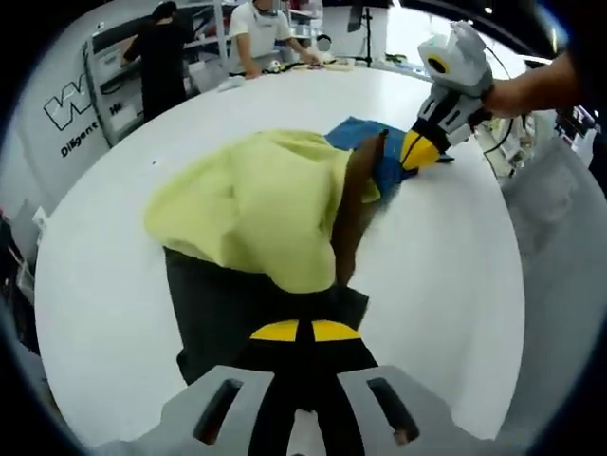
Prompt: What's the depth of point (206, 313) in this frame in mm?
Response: 116

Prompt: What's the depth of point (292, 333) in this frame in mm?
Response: 87

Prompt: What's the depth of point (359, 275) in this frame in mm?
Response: 143

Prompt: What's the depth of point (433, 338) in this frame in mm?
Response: 105

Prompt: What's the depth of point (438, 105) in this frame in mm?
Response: 175

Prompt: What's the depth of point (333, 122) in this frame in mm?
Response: 330

